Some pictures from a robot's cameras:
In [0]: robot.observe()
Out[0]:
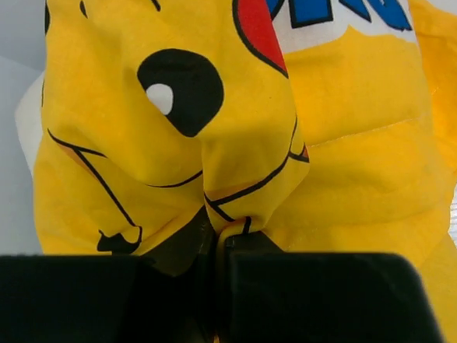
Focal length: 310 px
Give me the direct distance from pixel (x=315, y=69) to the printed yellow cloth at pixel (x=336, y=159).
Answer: 3.9 centimetres.
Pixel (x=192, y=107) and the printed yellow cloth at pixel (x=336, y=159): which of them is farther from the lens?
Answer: The printed yellow cloth at pixel (x=336, y=159).
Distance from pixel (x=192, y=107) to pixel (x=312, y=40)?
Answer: 6.8 centimetres.
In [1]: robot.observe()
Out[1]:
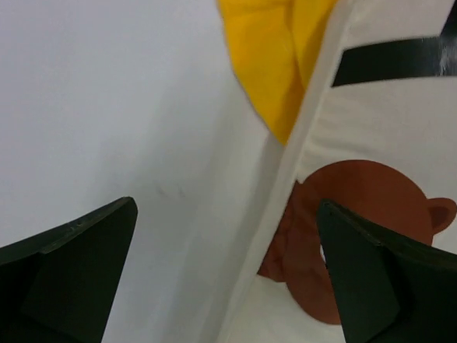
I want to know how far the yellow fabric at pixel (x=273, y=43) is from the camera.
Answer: 20.8 centimetres.
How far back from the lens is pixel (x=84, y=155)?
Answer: 24.3 centimetres.
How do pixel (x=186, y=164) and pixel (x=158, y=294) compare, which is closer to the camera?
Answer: Pixel (x=186, y=164).
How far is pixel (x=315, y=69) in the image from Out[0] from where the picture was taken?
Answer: 12.6 centimetres.
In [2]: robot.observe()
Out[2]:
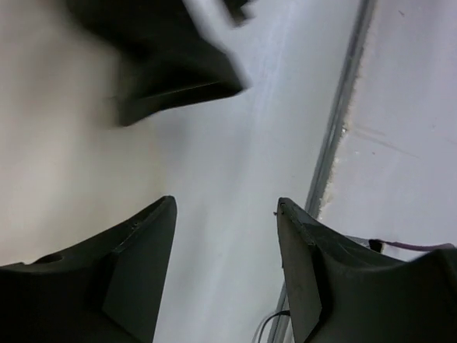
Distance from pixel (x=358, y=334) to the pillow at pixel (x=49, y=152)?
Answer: 27.1 centimetres.
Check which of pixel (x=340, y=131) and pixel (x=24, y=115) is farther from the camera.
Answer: Pixel (x=340, y=131).
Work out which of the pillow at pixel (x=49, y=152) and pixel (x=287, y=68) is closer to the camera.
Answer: The pillow at pixel (x=49, y=152).
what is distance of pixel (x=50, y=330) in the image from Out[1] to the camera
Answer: 8.5 centimetres.
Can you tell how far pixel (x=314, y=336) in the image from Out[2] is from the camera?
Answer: 8.2 centimetres.
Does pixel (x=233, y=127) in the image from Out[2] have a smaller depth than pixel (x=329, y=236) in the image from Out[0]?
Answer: Nope.
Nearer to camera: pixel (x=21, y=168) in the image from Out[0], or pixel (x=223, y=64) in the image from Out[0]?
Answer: Pixel (x=223, y=64) in the image from Out[0].
